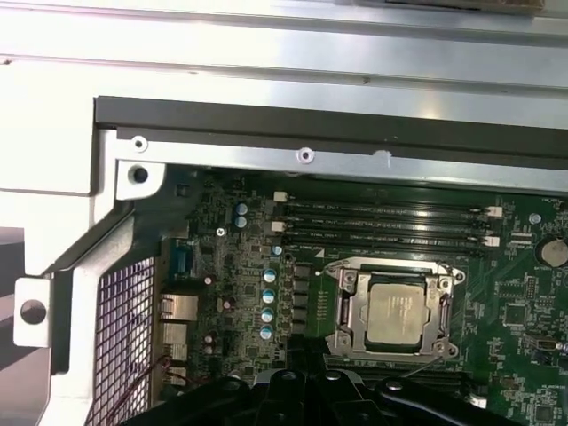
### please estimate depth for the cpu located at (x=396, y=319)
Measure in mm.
The z-distance from the camera to the cpu located at (x=396, y=319) is 254 mm.

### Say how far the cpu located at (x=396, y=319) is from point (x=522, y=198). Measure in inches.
The straight-line distance between the cpu located at (x=396, y=319) and point (x=522, y=198) is 5.1 in.

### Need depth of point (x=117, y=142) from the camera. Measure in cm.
Point (x=117, y=142) is at a depth of 10.7 cm.

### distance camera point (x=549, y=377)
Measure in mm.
From the viewpoint of this photo, point (x=549, y=377) is 265 mm away.

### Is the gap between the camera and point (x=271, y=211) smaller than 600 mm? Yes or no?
yes

